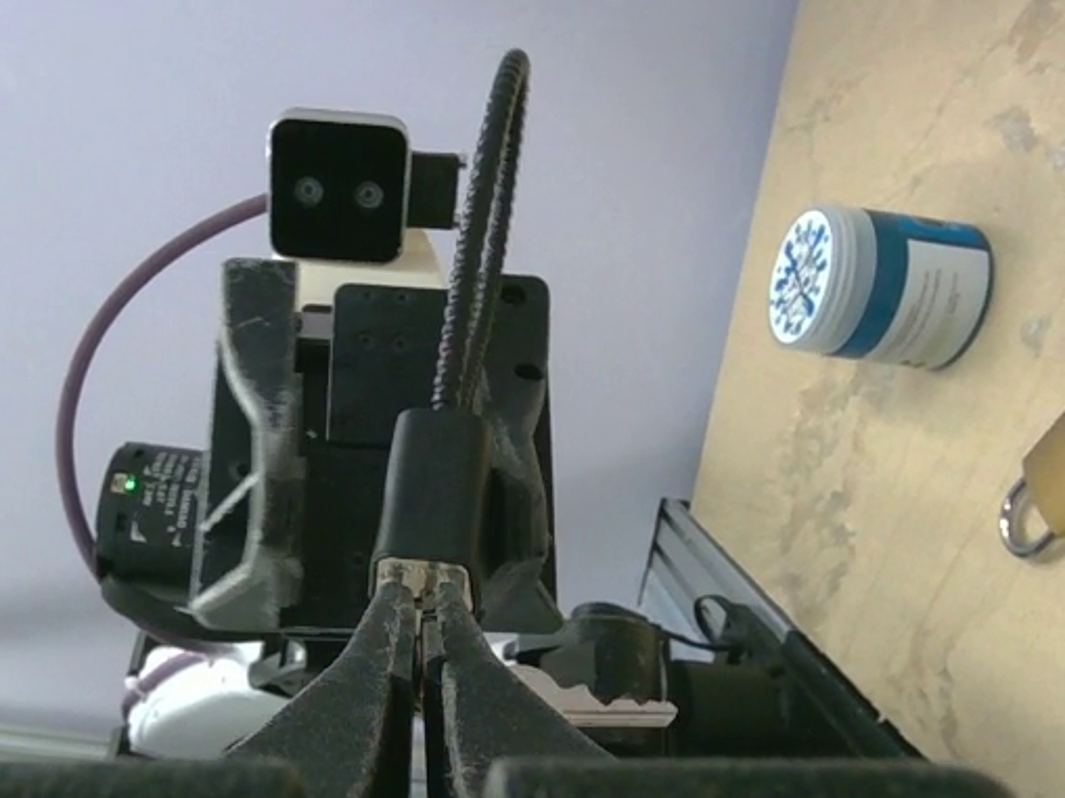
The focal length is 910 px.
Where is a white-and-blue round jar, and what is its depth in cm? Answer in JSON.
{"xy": [884, 275], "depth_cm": 37.2}
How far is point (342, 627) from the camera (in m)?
0.23
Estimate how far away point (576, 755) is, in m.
0.08
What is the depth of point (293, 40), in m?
0.65
